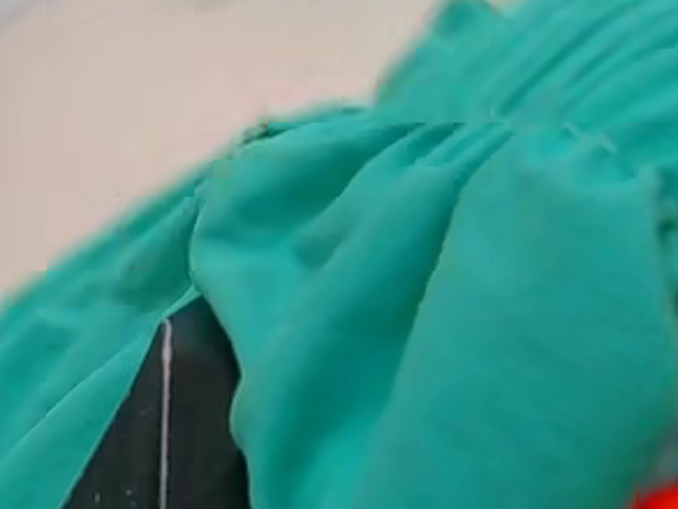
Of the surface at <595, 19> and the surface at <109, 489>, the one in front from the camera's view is the surface at <109, 489>.
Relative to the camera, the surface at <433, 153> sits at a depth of 7.9 cm.
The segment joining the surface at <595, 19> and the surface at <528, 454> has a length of 4.3 cm.
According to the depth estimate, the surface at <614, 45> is 7.9 cm from the camera.
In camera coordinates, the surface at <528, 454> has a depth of 6.0 cm.
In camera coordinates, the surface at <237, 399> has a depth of 6.8 cm.
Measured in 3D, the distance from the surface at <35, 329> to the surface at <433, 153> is 15.0 cm.
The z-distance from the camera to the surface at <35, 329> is 20.4 cm.
